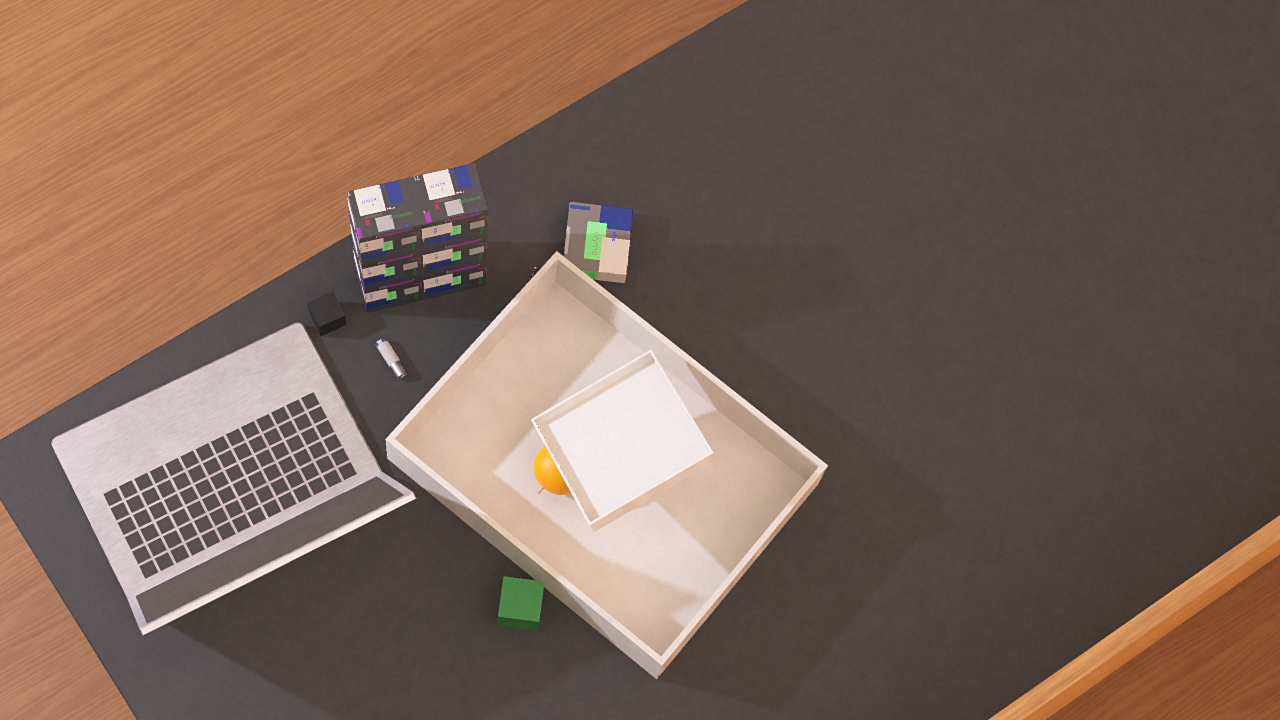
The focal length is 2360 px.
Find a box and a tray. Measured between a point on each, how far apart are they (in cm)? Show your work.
Box: at (599, 240), depth ≈ 279.2 cm
Tray: at (623, 440), depth ≈ 264.5 cm
Difference in the image plane ≈ 23.4 cm
Depth difference = 279.2 − 264.5 = 14.7 cm
Distance = √(difference in the image plane² + depth difference²) = √(23.4² + 14.7²) = 27.6 cm
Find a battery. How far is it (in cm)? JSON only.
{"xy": [391, 358], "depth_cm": 273.9}
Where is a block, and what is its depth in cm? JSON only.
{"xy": [326, 313], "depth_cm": 273.1}
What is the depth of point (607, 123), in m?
2.873
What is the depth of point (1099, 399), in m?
2.801
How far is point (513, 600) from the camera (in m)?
2.622
